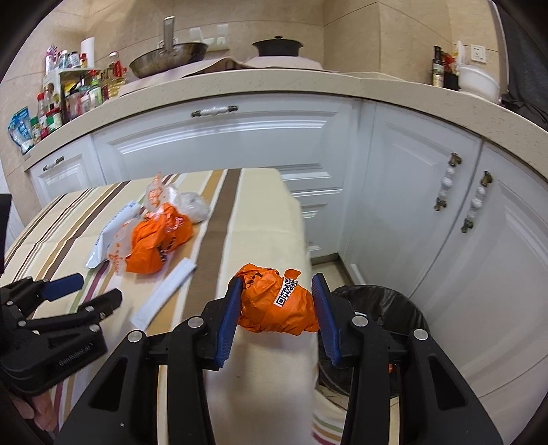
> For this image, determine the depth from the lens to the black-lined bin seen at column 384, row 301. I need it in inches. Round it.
Roughly 17 inches.
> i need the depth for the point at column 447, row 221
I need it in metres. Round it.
Looks like 0.32 metres.
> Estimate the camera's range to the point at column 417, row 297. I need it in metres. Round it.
0.43 metres from the camera.
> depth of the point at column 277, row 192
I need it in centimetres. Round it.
34 centimetres or so.
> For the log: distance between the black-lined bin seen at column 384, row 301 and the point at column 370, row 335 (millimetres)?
Straight line: 458 millimetres.
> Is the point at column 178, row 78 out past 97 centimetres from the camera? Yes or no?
No
